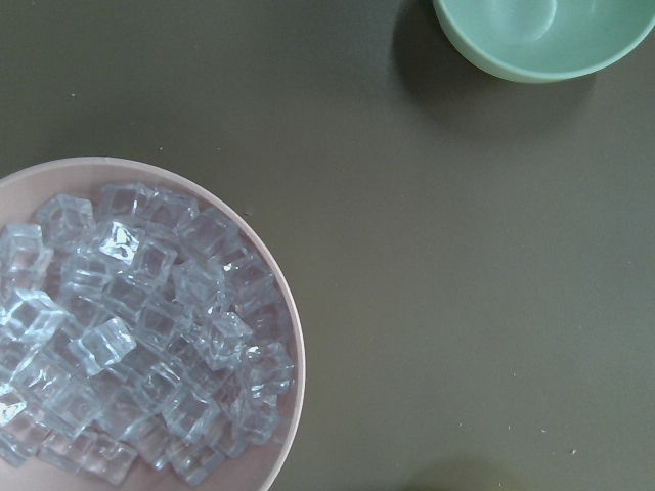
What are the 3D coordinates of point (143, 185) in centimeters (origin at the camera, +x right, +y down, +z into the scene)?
(-9.4, -3.0, 24.1)

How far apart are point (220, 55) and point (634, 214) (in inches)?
11.77

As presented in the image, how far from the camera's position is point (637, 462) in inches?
12.60

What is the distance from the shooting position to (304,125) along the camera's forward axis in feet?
1.053

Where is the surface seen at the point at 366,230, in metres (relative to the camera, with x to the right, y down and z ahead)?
(0.026, -0.009, 0.321)

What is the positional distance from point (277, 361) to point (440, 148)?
0.177m

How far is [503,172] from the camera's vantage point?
31.9 cm

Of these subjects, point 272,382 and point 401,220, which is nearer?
point 272,382

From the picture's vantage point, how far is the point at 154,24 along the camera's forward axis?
322 millimetres

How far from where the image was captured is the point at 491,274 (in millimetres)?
320

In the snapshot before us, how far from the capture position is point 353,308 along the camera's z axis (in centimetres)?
32.2

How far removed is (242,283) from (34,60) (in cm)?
22.7

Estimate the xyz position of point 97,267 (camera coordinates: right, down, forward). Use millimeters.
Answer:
(-126, 13, 258)

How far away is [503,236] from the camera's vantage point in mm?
319

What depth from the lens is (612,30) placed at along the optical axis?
0.916 feet

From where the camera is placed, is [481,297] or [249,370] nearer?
[249,370]

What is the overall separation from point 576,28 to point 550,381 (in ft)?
0.758

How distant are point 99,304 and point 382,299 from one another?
0.573 ft

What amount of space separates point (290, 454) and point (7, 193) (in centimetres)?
23.4

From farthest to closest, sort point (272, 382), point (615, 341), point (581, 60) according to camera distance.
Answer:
1. point (615, 341)
2. point (581, 60)
3. point (272, 382)

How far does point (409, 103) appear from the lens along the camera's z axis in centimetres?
31.9

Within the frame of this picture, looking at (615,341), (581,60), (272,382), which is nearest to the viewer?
(272,382)

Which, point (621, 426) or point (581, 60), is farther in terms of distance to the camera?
point (621, 426)
